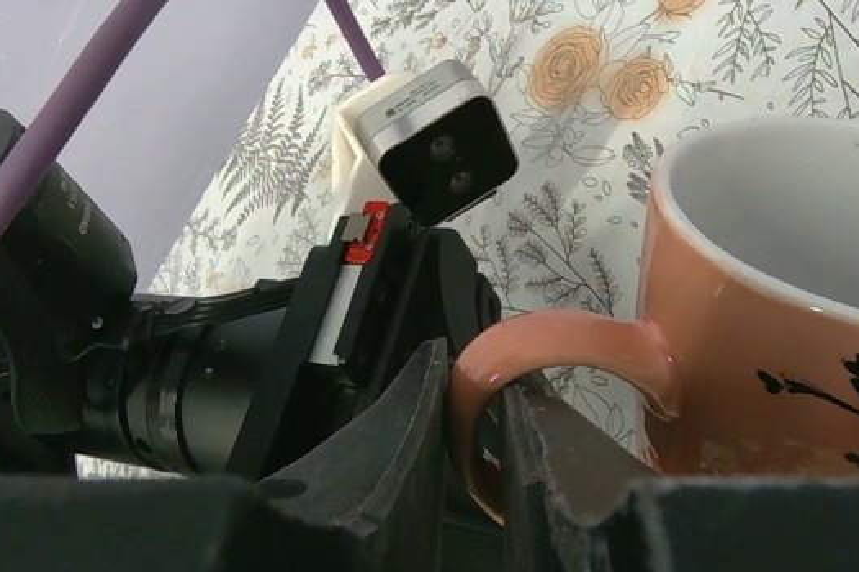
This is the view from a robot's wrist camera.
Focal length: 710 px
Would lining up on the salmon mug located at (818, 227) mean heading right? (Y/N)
Y

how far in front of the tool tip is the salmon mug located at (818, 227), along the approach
Roughly 16 mm.

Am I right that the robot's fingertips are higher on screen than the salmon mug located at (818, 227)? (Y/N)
N.

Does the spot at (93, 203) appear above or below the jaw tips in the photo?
Above.

